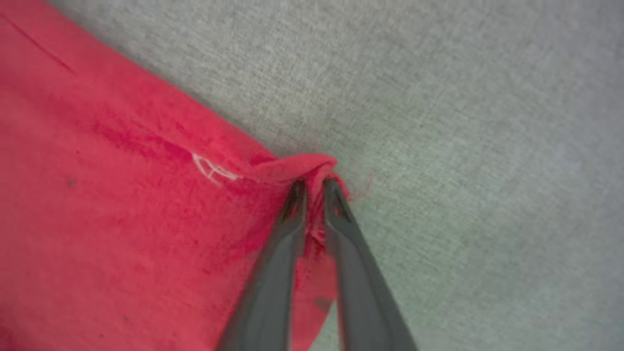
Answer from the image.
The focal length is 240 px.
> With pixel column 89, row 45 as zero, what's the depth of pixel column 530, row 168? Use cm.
around 2.0 cm
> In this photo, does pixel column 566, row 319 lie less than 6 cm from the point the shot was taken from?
no
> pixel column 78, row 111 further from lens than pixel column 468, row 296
no
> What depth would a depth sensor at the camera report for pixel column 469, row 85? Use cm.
around 8.6 cm
